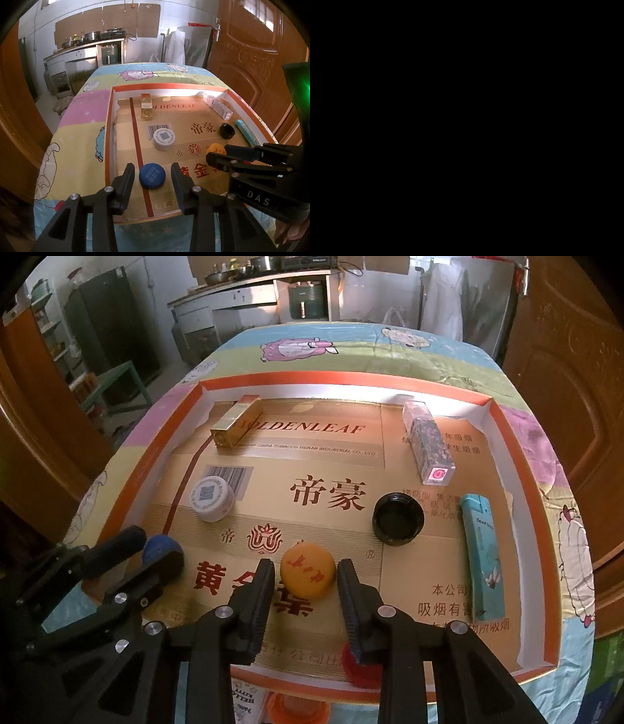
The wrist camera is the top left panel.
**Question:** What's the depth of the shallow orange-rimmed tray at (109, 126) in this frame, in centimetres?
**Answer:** 15.5

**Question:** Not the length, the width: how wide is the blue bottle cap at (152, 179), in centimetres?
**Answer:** 2.9

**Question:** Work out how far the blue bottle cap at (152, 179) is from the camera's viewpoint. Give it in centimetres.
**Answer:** 11.8

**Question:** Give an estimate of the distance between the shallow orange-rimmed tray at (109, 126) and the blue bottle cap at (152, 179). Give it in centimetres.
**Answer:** 9.1

